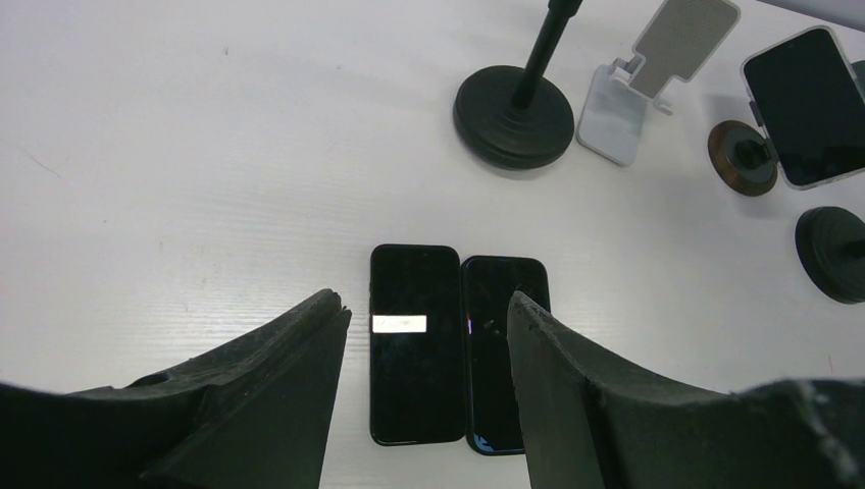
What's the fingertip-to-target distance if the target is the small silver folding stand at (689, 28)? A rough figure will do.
0.39 m

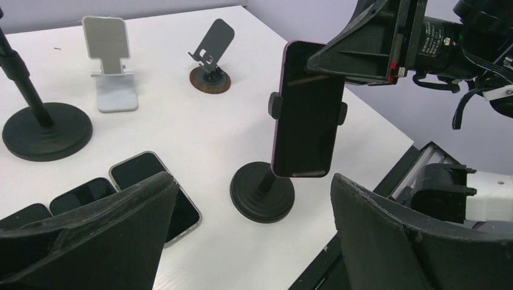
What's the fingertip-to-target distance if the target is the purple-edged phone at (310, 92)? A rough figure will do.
0.16 m

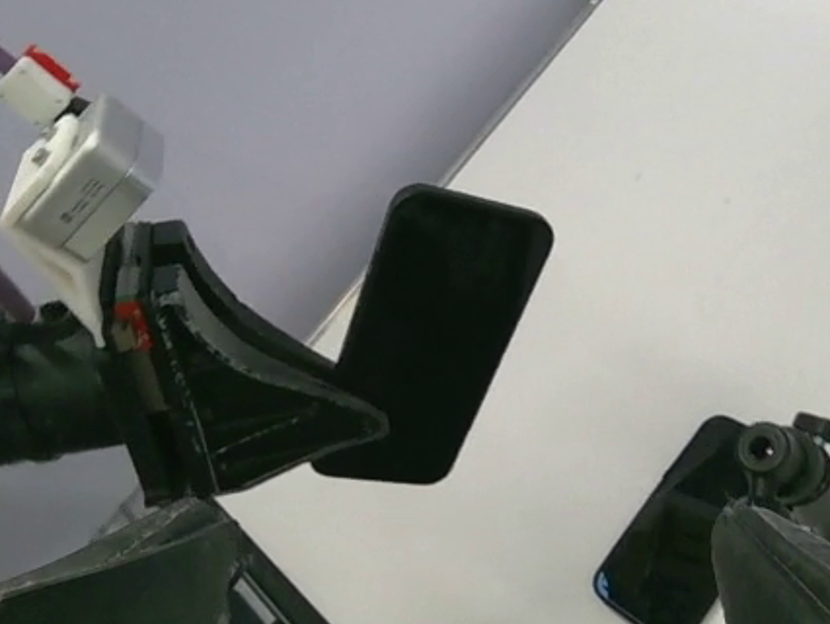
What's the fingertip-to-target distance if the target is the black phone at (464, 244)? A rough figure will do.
0.20 m

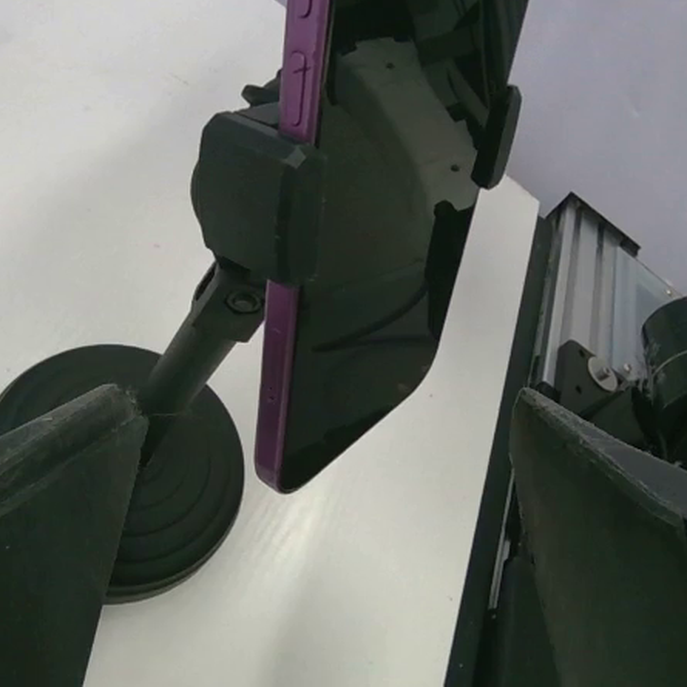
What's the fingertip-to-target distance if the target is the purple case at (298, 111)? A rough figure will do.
0.07 m

